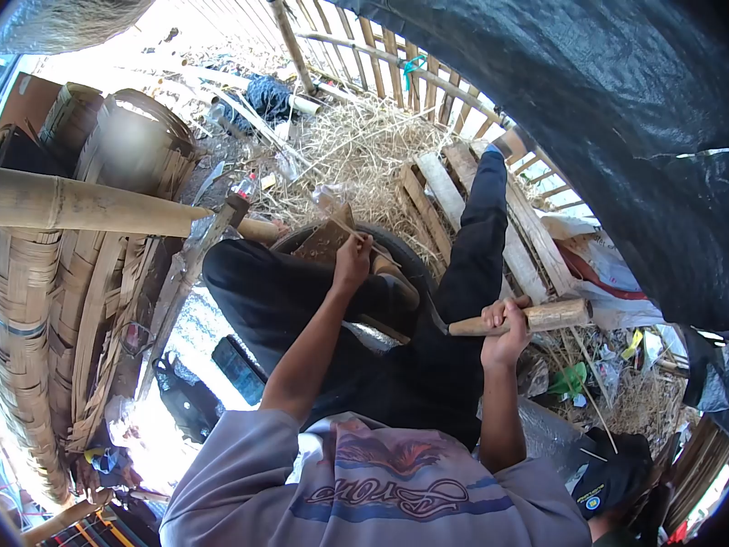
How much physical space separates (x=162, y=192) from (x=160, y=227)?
0.10 m

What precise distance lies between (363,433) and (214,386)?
50.8cm

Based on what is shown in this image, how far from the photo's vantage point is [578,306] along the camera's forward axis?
0.26 metres

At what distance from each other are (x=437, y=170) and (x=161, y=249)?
2.931 feet

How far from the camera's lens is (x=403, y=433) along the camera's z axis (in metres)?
0.33

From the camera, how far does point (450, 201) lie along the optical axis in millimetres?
800

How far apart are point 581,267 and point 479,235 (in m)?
0.65

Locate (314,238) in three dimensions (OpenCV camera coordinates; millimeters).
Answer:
(-133, -93, 731)

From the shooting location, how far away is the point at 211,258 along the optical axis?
439 millimetres

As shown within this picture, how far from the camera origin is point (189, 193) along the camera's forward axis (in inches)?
48.98

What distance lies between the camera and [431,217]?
845mm

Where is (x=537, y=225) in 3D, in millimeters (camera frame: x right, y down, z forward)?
(570, -155, 787)

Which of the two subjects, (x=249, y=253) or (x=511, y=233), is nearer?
(x=249, y=253)

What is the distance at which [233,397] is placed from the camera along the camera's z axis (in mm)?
615

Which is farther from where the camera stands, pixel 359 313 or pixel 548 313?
pixel 359 313

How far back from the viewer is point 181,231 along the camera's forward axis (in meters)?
0.55

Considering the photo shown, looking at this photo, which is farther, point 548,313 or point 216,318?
point 216,318

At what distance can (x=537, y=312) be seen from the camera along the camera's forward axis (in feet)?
1.02

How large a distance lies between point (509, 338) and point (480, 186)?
528 mm

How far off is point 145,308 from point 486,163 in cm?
112.7

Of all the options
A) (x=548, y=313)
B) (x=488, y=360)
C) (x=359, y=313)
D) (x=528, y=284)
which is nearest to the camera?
(x=548, y=313)

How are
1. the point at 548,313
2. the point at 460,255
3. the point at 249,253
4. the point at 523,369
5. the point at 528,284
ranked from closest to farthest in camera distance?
1. the point at 548,313
2. the point at 249,253
3. the point at 460,255
4. the point at 528,284
5. the point at 523,369

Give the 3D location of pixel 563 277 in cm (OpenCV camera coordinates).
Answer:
(64.8, 1.6, 74.0)
